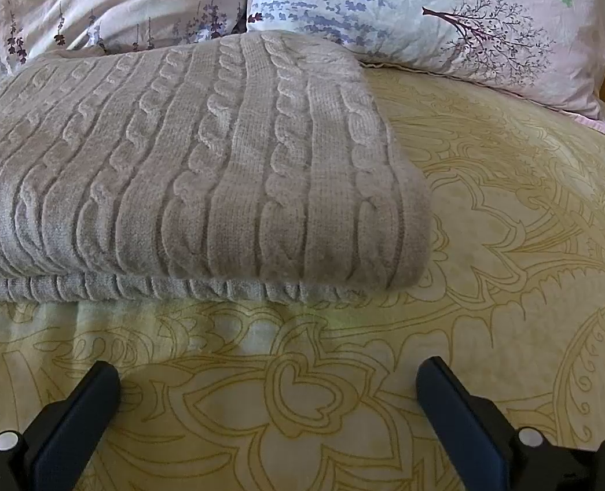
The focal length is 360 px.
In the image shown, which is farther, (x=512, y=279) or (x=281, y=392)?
(x=512, y=279)

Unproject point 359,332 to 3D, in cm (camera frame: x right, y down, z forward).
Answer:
(2.0, 3.0, 12.0)

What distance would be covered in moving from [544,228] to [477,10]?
20.4 cm

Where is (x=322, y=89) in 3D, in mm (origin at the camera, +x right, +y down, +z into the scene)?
(10, -70, 151)

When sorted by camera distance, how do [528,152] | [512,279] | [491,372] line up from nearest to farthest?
[491,372]
[512,279]
[528,152]

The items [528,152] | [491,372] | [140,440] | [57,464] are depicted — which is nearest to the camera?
[57,464]

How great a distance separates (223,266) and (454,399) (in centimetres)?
7.6

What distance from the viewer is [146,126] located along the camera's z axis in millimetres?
118

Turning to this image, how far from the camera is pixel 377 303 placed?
12.8 centimetres

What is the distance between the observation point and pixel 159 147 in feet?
0.362

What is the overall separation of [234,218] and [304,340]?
0.158ft

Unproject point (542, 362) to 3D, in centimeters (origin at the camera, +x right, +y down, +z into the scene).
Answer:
(9.7, 4.4, 11.3)

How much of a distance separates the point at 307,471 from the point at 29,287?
12.0 centimetres

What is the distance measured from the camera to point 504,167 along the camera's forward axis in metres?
0.202

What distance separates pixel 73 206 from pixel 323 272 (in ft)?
0.256

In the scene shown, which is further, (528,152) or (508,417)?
(528,152)

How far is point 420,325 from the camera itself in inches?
4.85

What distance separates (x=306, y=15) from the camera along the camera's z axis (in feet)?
0.821

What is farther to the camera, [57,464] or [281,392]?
[281,392]

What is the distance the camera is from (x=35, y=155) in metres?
0.102

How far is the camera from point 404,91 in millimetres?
254

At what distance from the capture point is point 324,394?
10.5 cm

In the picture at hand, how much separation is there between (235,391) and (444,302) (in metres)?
0.084
